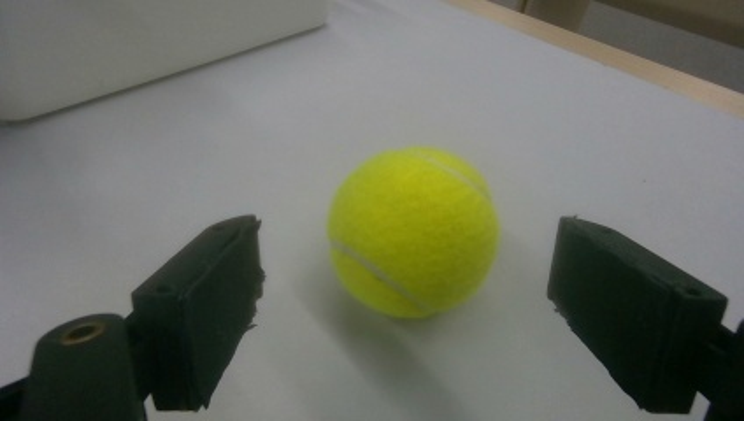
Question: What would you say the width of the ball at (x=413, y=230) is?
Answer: 6cm

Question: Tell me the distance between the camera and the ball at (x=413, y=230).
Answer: 13cm

